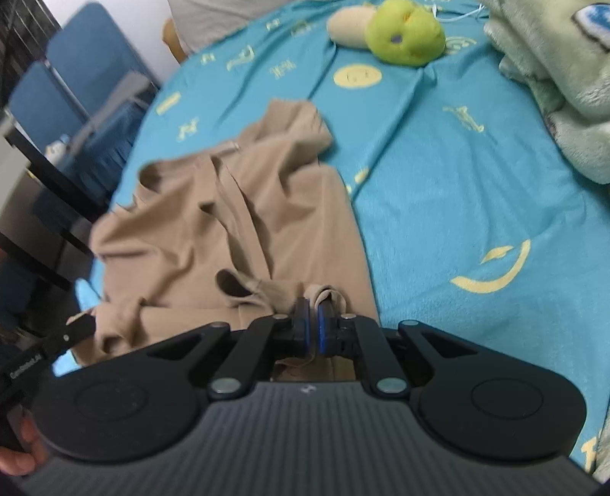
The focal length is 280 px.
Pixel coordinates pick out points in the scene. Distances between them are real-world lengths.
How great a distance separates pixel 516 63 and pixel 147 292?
442 mm

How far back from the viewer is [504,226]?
17.7 cm

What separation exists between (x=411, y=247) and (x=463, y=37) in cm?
41.0

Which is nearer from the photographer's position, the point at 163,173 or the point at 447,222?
the point at 447,222

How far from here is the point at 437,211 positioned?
19.9cm

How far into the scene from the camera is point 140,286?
8.48 inches

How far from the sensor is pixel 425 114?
268 mm

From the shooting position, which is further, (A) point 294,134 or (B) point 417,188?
(A) point 294,134

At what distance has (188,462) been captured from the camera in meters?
0.032

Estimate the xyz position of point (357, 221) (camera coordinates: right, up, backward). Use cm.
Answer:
(3.6, 1.2, -21.3)

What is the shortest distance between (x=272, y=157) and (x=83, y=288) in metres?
0.343

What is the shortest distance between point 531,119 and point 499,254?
0.617 feet

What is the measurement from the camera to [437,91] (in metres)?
0.292

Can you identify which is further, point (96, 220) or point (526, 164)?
point (96, 220)

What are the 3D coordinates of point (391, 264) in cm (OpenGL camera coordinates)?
(5.5, -1.9, -18.6)

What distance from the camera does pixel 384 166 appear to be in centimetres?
23.7

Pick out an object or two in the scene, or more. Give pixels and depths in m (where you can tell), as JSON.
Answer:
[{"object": "green plush toy", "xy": [403, 36], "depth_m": 0.297}, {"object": "pale green blanket", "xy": [564, 84]}]

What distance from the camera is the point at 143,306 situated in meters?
0.194
